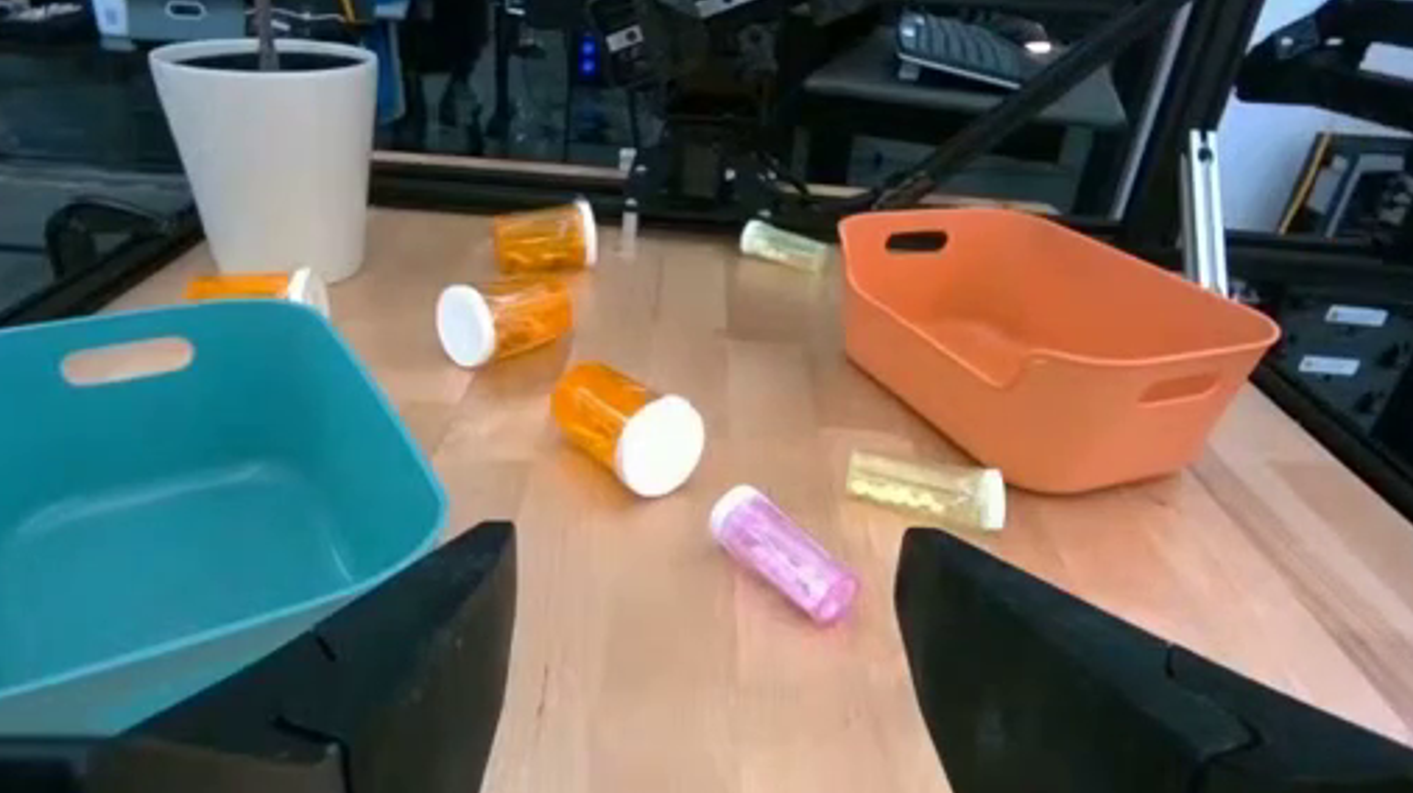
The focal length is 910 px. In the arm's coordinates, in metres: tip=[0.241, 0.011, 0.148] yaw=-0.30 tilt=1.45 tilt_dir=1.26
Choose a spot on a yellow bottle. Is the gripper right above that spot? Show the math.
Yellow bottle: at (632, 423)
Where the gripper would land: below the image
Error right in the image ≈ 0.000 m
Error up in the image ≈ 0.275 m
Image right, in the arm's axes = (cos(yaw), sin(yaw)) = (cos(-0.30), sin(-0.30)) = (0.955, -0.296)
Image up, in the arm's axes = (-sin(yaw), cos(yaw)) = (0.296, 0.955)
Move = error right × image right + error up × image up = 0.000 × (0.955, -0.296) + 0.275 × (0.296, 0.955) = (0.081, 0.263) m
New position = tip + move = (0.241, 0.011) + (0.081, 0.263) = (0.322, 0.274) m
Length of the move = √(0.081² + 0.263²) = 0.275 m
Lined up (within 0.02 m)? 0.275 ≥ 0.02, so no
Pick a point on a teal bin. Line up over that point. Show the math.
Teal bin: at (166, 512)
Where the gripper would land: below the image
Error right in the image ≈ -0.198 m
Error up in the image ≈ 0.235 m
Image right, in the arm's axes = (cos(yaw), sin(yaw)) = (cos(-0.30), sin(-0.30)) = (0.955, -0.296)
Image up, in the arm's axes = (-sin(yaw), cos(yaw)) = (0.296, 0.955)
Move = error right × image right + error up × image up = -0.198 × (0.955, -0.296) + 0.235 × (0.296, 0.955) = (-0.120, 0.283) m
New position = tip + move = (0.241, 0.011) + (-0.120, 0.283) = (0.121, 0.294) m
Length of the move = √((-0.120)² + 0.283²) = 0.307 m
Lined up before the move (within 0.02 m)? 0.307 ≥ 0.02, so no
